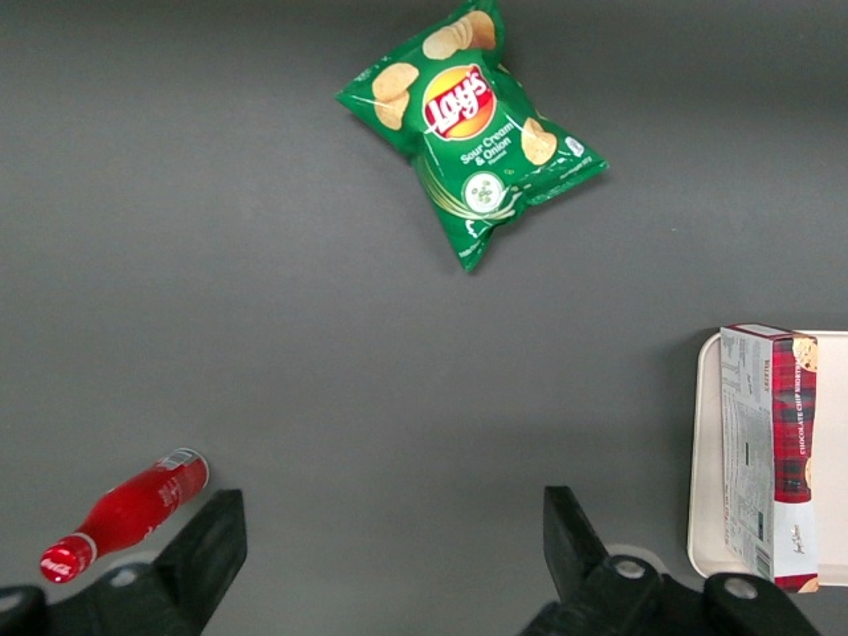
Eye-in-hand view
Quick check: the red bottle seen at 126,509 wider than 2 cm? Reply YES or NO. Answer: YES
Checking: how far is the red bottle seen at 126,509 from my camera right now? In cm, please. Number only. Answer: 41.9
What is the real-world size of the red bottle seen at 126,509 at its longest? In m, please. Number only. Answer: 0.182
